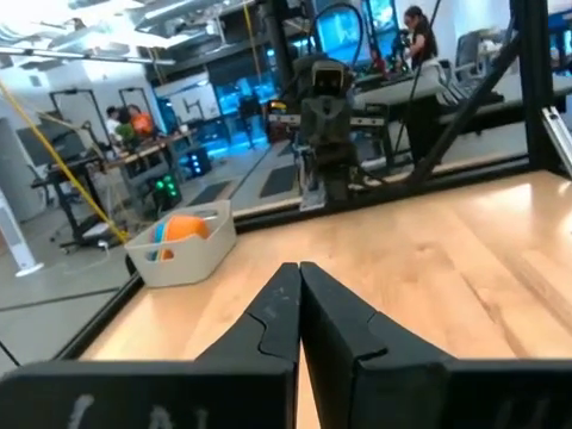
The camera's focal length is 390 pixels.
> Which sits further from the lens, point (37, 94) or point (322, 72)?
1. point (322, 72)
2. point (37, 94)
2.
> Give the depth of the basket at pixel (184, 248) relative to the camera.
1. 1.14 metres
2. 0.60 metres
2.
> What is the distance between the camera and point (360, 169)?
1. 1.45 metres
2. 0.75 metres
2.
